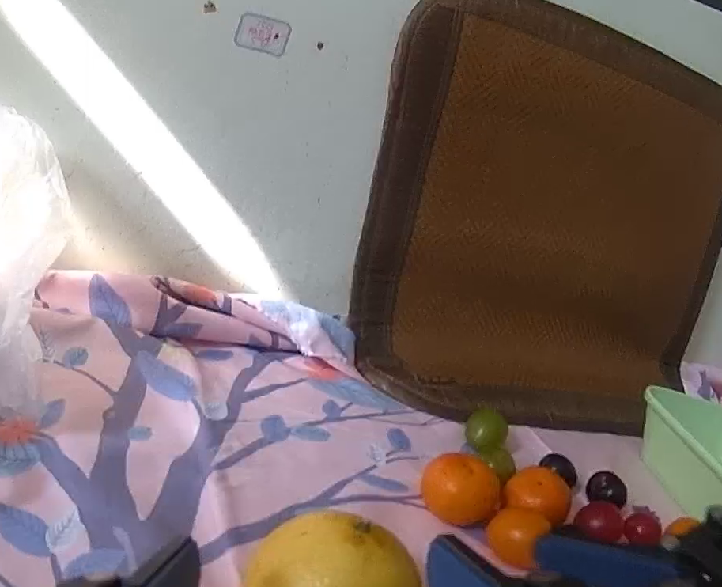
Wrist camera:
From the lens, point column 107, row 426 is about 27 cm away.
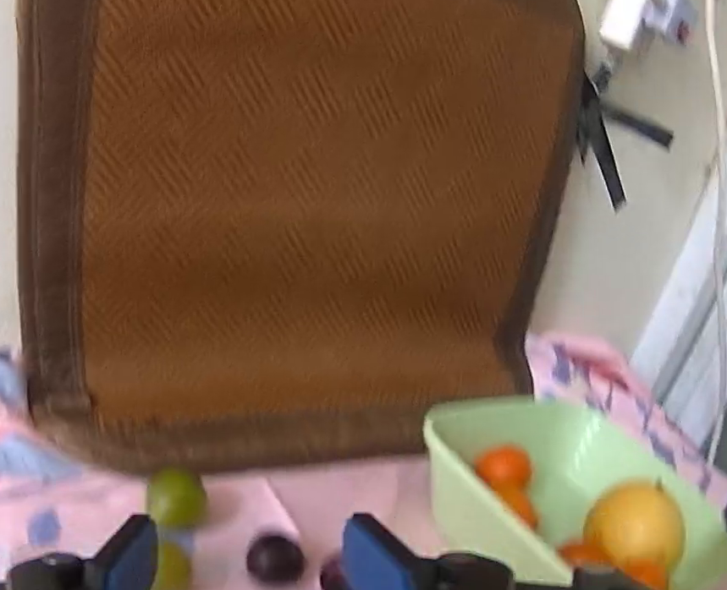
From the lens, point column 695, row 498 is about 35 cm away.
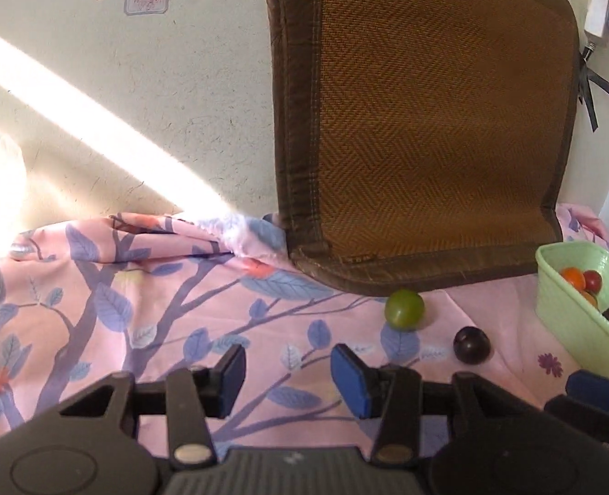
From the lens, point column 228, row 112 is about 26 cm away.
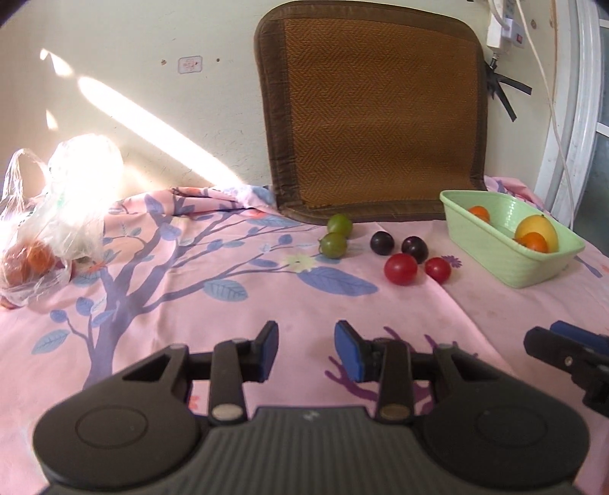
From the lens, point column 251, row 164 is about 40 cm away.
